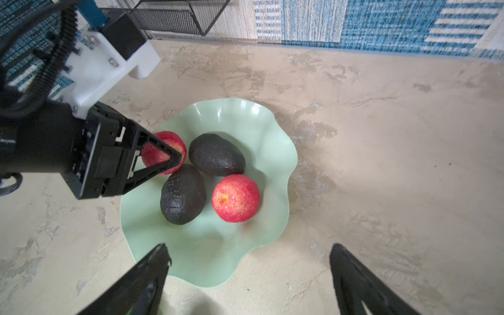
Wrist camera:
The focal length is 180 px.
Which direction in the camera image, right or left, would you advise sending the gripper so it ends up farther from the dark bumpy avocado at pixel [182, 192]? Format: JSON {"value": "right"}
For the dark bumpy avocado to switch to the other side of the gripper, must it move left or right in the camera's view? Format: JSON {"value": "right"}
